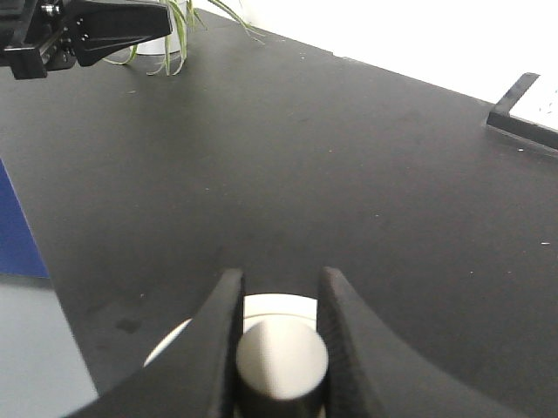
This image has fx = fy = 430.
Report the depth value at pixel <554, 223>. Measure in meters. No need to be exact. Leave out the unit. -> 0.48
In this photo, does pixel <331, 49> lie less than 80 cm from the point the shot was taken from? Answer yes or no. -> No
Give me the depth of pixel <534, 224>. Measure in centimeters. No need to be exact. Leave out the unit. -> 48
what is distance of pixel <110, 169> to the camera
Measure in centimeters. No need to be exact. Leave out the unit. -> 61
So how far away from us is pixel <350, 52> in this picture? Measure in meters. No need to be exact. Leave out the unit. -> 1.01
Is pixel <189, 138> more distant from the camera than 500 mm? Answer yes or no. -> Yes
